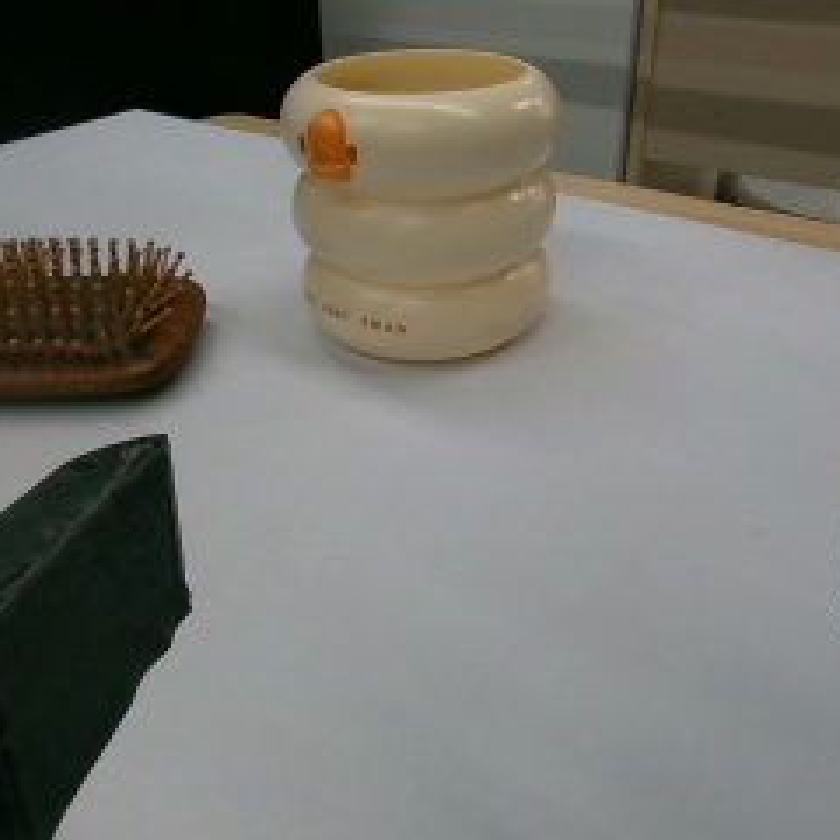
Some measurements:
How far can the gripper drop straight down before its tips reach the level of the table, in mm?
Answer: 85 mm
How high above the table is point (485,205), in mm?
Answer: 62 mm
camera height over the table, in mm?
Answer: 155 mm
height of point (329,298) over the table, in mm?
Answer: 25 mm
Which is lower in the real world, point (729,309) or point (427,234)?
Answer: point (729,309)
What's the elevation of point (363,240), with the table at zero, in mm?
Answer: 53 mm
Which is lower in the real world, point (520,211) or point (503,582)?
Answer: point (503,582)
